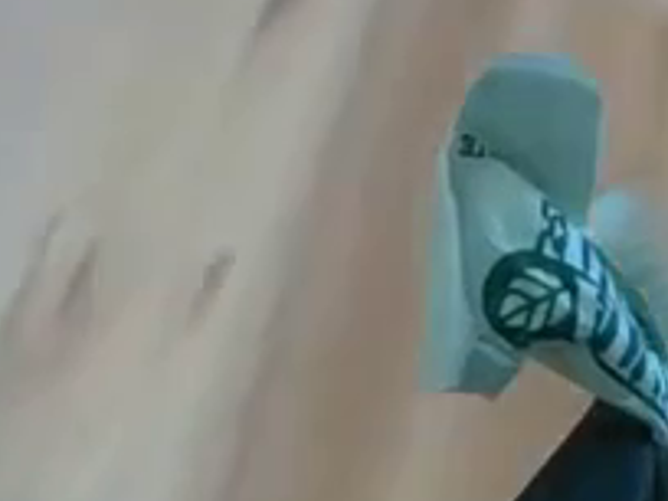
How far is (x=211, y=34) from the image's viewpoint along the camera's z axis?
268 millimetres

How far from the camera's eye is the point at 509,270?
95mm

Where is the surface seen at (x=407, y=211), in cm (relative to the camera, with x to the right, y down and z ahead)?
(1.8, -0.9, 24.6)

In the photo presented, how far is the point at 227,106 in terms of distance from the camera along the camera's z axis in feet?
0.852

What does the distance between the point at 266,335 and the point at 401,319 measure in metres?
0.029

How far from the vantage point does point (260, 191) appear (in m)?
0.250

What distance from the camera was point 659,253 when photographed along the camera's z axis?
0.238 meters

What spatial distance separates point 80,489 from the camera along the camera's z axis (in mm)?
225

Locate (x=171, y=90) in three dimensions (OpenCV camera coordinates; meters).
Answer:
(-0.036, -0.037, 0.262)

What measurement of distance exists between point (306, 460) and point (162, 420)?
0.099 feet

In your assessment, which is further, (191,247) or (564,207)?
(191,247)

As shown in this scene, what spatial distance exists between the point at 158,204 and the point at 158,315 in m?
0.026

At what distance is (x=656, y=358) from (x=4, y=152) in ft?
0.625

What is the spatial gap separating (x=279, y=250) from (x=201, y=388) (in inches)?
1.36

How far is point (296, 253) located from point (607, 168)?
0.076 metres

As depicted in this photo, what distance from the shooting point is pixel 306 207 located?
0.248 metres

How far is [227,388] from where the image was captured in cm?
23.1

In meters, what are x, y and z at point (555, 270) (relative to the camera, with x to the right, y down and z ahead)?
(0.020, 0.002, 0.095)

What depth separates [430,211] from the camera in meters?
0.246
